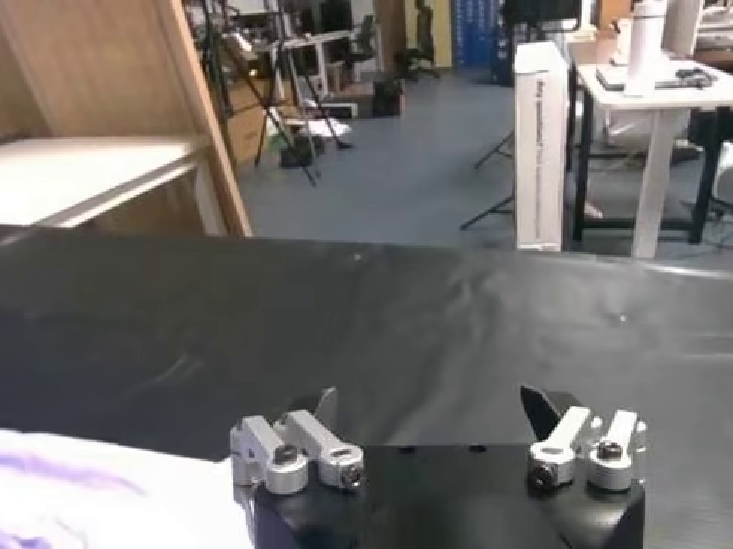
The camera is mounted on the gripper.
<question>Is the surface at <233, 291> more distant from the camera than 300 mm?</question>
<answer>Yes</answer>
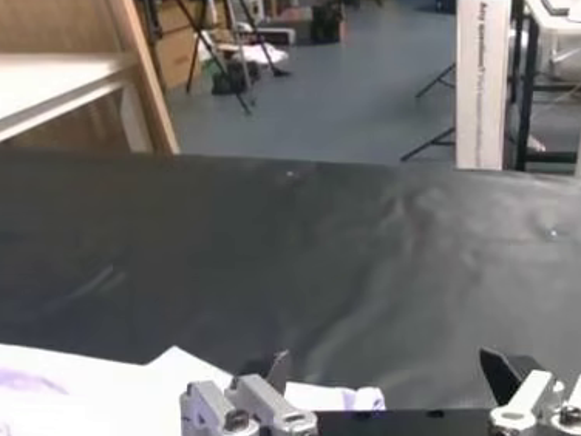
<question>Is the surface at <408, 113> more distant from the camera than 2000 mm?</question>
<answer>Yes</answer>
